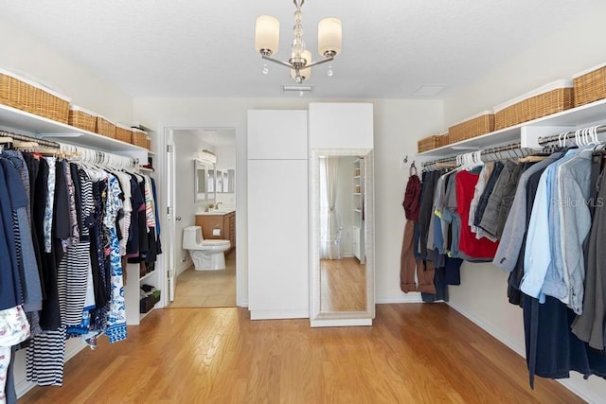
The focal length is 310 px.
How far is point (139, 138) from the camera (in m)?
3.168
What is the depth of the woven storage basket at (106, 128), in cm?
252.7
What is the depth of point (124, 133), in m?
2.893
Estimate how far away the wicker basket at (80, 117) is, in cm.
223.2
